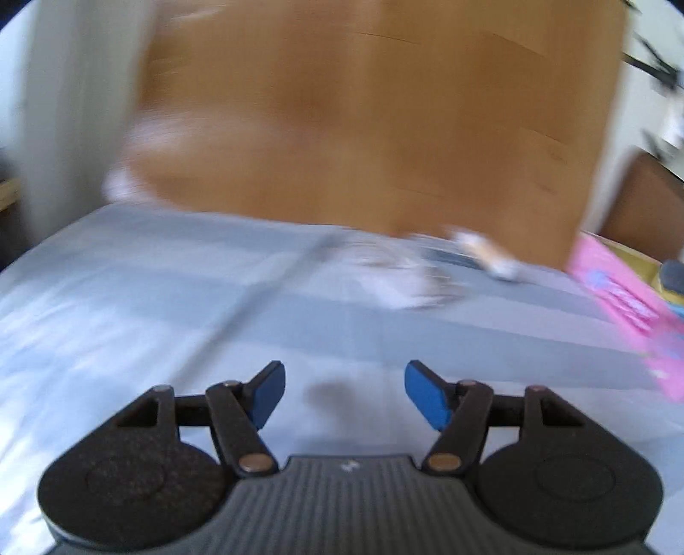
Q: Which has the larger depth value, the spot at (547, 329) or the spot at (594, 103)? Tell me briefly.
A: Looks like the spot at (594, 103).
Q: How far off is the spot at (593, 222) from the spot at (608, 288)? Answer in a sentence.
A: It comes to 0.155m.
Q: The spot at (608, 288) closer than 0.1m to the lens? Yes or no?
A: no
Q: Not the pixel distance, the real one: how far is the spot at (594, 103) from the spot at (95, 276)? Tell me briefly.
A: 0.640m
